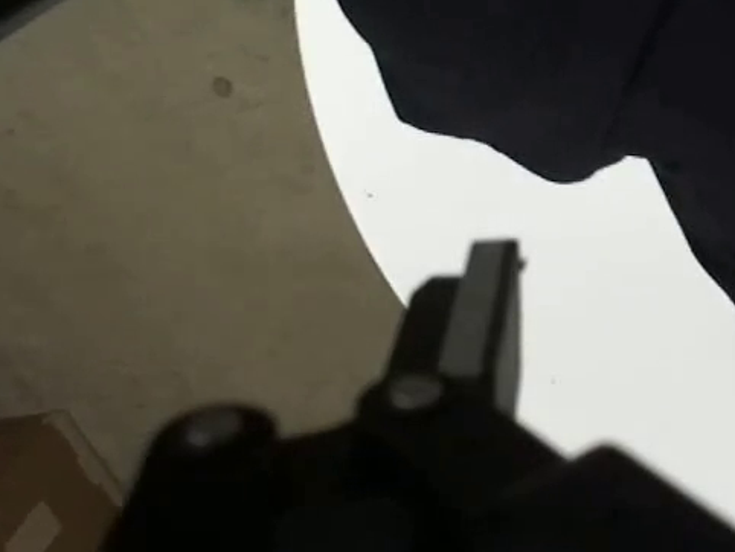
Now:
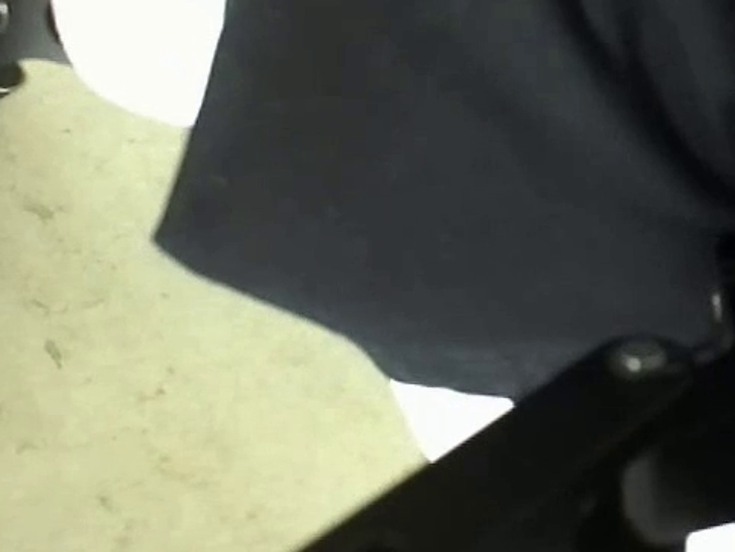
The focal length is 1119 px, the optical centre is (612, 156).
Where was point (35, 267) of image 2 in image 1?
out of view
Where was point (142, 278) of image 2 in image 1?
hidden
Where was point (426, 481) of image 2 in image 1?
on the gripper
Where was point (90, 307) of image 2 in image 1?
out of view
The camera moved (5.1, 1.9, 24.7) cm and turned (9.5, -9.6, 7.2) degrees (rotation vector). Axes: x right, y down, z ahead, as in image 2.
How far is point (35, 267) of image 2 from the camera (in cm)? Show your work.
In image 1: out of view, so can't triangulate
Estimated depth ≈ 179.9 cm
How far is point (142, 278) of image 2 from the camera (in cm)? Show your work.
In image 1: hidden, so can't triangulate
Estimated depth ≈ 173.2 cm
